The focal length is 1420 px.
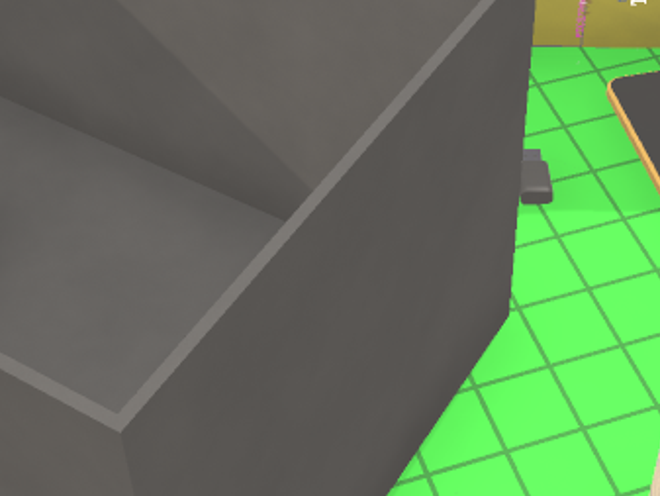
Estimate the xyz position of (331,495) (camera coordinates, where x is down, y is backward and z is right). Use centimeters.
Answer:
(9.7, -56.8, 0.1)

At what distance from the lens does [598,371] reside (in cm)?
67.5

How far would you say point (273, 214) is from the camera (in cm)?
74.6

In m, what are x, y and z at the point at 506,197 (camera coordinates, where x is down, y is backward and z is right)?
(-0.022, -0.621, 0.078)

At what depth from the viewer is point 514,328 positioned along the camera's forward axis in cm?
69.4

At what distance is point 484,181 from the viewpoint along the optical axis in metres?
0.586

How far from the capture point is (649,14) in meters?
0.815

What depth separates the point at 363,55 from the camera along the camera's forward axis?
627mm

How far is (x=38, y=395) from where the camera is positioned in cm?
40.6

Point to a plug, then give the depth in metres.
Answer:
(535, 179), 0.749 metres

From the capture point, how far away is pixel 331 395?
52.5 cm
